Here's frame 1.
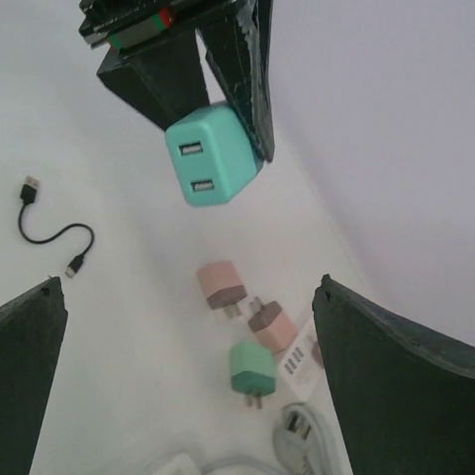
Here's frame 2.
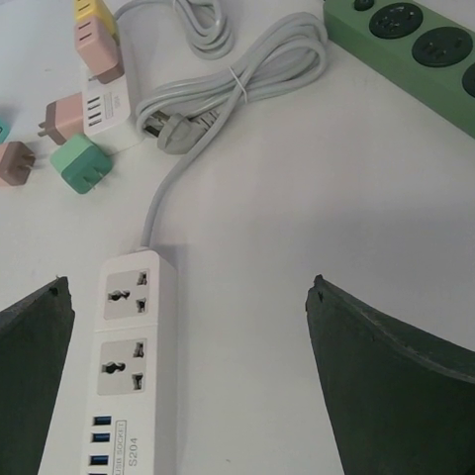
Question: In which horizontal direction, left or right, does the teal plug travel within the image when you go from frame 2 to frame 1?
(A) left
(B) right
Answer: B

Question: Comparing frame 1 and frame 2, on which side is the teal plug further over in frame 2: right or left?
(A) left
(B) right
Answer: A

